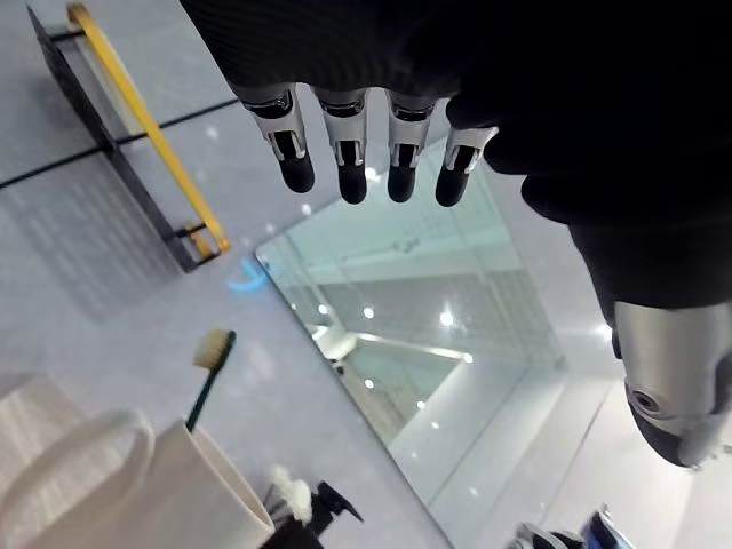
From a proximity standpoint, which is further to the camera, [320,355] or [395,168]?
[320,355]

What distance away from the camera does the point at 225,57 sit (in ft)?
0.245

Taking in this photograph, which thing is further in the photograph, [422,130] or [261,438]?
[261,438]

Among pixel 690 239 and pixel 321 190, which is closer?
pixel 690 239

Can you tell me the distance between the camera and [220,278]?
0.664 meters

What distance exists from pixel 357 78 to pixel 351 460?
2.924ft

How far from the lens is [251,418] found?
679 mm

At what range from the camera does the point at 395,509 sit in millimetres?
934

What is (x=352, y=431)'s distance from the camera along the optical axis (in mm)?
838

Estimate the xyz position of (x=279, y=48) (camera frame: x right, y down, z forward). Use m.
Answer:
(-0.019, -0.046, 0.068)

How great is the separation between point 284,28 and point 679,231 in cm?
8.5

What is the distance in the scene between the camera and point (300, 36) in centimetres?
6.4

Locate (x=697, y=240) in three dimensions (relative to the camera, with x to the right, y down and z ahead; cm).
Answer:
(6.5, -0.9, 6.9)

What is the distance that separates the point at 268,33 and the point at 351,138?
0.091 meters

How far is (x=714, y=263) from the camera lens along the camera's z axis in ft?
0.236

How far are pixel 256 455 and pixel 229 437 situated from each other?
7.4cm

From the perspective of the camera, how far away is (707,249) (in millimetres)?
70

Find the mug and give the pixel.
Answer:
(126, 492)
